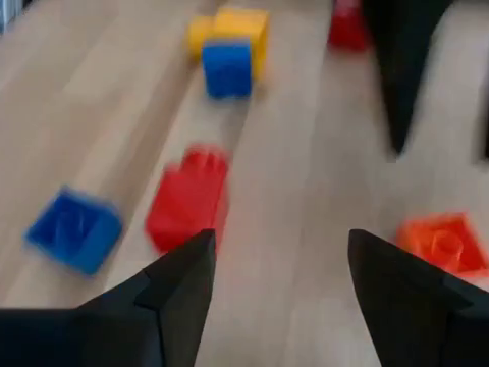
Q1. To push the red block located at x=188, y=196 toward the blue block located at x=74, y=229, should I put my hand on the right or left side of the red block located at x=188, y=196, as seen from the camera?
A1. right

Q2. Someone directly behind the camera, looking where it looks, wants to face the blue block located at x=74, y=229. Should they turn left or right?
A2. left

